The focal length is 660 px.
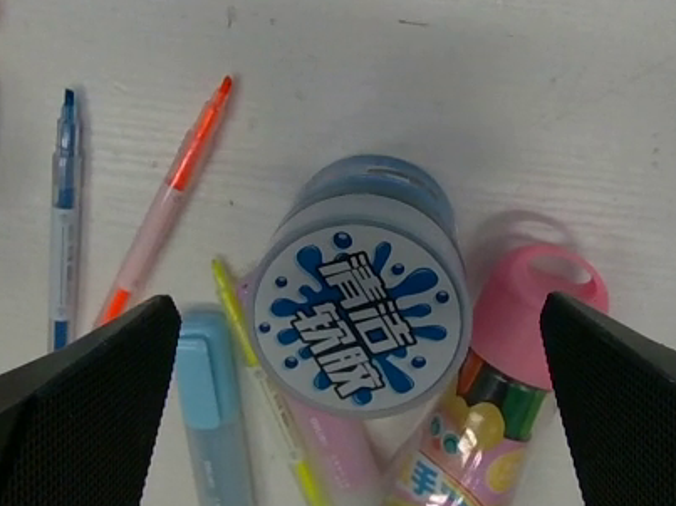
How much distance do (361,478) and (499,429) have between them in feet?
0.249

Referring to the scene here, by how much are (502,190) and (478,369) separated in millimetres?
64

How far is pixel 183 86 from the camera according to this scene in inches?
9.30

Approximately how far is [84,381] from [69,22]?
174 mm

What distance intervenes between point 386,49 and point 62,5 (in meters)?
0.115

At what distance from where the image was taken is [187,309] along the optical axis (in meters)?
0.269

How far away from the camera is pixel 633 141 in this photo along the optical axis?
225mm

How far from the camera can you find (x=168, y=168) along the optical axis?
24.9 cm

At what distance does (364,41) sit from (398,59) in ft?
0.043

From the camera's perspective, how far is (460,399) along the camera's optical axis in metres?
0.231

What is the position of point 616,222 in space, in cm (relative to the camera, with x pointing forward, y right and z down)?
(23.6, 10.2, -1.1)

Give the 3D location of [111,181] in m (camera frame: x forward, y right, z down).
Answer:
(0.253, -0.086, -0.027)

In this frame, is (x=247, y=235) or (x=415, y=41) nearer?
(x=415, y=41)

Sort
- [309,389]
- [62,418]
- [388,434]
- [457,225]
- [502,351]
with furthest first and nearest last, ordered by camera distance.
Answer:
[388,434] > [457,225] > [502,351] > [309,389] > [62,418]

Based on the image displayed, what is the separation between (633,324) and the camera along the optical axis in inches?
9.83

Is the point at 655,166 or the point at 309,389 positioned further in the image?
the point at 655,166

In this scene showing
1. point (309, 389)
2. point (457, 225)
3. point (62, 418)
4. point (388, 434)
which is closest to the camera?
point (62, 418)

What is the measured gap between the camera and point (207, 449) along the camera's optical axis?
0.281 metres

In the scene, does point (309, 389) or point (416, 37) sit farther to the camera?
point (416, 37)

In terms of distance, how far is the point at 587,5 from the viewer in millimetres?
210

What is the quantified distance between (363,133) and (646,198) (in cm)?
10.5

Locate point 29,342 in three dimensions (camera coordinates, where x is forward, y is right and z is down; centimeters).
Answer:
(28.5, -13.0, 3.8)

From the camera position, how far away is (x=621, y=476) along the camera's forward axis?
10.4cm
